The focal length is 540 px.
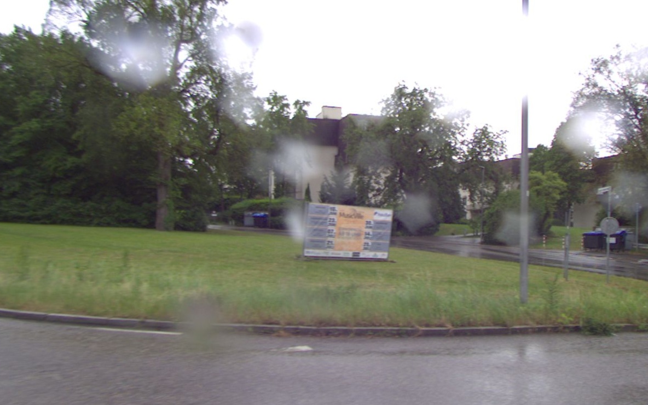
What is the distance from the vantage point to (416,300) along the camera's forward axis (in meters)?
8.82

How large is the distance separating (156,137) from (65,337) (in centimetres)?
2927

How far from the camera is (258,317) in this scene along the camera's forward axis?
26.2 feet

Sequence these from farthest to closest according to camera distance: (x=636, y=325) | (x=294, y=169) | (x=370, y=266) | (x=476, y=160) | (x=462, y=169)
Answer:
1. (x=294, y=169)
2. (x=462, y=169)
3. (x=476, y=160)
4. (x=370, y=266)
5. (x=636, y=325)

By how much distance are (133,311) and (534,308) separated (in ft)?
21.3

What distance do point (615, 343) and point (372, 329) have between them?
3.71 meters

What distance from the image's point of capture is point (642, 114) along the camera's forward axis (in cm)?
3426

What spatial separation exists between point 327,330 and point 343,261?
10.0 metres

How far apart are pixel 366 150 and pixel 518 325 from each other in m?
44.6

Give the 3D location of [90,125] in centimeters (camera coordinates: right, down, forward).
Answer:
(-1593, -501, 3904)

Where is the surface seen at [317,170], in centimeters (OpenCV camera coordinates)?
(-74, -413, 7505)

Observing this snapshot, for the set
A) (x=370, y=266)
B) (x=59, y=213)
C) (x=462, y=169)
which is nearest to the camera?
(x=370, y=266)

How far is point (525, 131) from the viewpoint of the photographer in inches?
379

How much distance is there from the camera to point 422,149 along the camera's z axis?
51418mm

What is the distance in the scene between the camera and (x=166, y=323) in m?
7.91

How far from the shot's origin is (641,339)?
7.85 metres

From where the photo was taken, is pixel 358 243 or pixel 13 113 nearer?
pixel 358 243

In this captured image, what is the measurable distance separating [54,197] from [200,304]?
3701 cm

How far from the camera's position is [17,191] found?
43378 mm

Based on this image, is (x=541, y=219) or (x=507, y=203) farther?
(x=541, y=219)

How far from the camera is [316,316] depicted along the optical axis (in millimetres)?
8021

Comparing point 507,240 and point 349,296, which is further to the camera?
point 507,240

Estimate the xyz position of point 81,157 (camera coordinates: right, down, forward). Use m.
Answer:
(-16.90, -2.92, 39.71)
